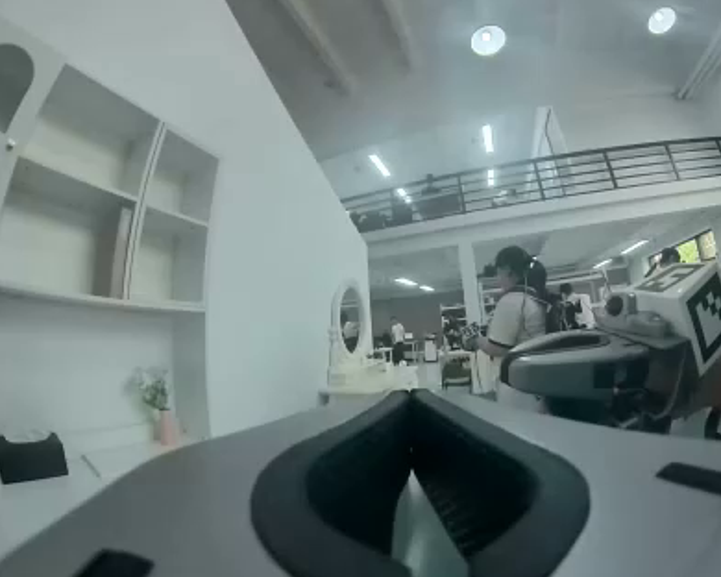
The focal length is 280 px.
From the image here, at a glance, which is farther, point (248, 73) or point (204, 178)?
point (248, 73)

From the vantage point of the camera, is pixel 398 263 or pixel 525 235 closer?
pixel 525 235

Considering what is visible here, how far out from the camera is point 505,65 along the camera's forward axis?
3988mm

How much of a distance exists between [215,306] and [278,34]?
578.4 centimetres

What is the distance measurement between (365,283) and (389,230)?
239.1 cm

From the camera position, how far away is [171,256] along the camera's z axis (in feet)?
3.865

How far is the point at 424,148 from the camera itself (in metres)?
5.654

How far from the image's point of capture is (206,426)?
1.017 m

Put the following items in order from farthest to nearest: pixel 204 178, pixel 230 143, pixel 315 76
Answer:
pixel 315 76 → pixel 230 143 → pixel 204 178

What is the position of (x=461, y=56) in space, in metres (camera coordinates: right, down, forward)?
(1.840, -4.500, 4.096)

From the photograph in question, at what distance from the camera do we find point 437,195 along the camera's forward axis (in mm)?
5434

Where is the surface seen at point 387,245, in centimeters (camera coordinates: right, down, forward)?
(52.8, -86.8, 550.8)

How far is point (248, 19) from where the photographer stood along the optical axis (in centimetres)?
379.6

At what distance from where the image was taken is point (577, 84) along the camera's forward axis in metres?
3.760

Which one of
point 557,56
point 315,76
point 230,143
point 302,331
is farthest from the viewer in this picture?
point 315,76

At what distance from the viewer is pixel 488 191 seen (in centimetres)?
495.6

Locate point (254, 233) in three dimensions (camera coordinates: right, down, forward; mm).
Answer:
(-680, -335, 1728)

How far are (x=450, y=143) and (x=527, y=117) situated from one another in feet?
6.016

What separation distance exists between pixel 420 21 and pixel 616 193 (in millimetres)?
4866

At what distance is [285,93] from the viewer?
5.404 m

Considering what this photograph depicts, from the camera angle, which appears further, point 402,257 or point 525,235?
point 402,257

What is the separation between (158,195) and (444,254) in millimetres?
4936

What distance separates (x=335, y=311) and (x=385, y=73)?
5.160 meters
